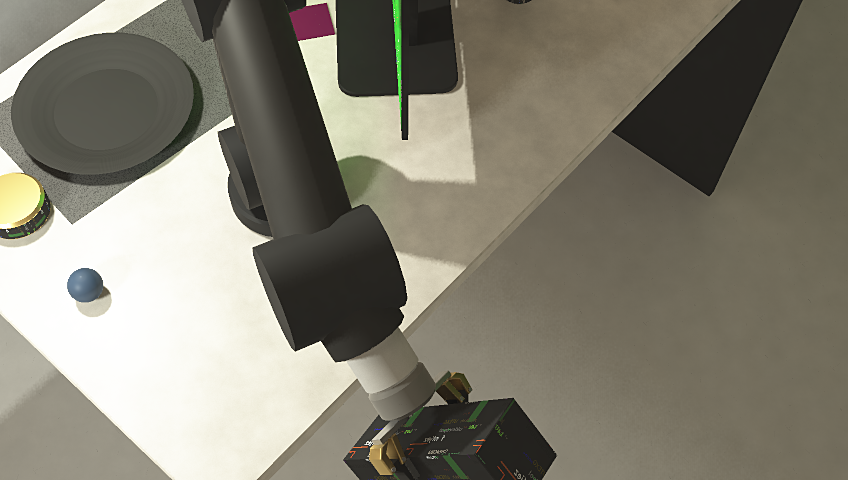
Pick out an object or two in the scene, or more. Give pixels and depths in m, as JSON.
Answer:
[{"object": "plate", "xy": [102, 103], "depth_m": 1.447}, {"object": "box", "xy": [463, 443], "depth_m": 0.947}]

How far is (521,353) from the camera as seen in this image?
2.28 metres

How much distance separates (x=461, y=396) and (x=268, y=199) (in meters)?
0.27

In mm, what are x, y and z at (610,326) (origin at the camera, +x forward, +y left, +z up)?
(2314, -413, -191)

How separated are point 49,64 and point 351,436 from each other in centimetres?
103.4

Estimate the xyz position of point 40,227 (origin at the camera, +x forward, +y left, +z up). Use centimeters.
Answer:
(134.3, 49.2, 1.6)

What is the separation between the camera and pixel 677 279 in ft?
7.80

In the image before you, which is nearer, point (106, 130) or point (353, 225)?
point (353, 225)

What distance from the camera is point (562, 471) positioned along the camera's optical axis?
84.36 inches

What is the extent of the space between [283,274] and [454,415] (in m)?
0.22

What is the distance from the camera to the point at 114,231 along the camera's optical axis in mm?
1347

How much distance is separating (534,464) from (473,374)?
129.3 centimetres

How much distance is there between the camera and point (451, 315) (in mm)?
2321

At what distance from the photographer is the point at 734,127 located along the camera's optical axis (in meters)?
2.27

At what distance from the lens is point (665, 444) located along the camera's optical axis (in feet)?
7.14

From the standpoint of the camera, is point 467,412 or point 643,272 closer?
point 467,412

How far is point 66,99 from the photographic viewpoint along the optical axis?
4.755 ft
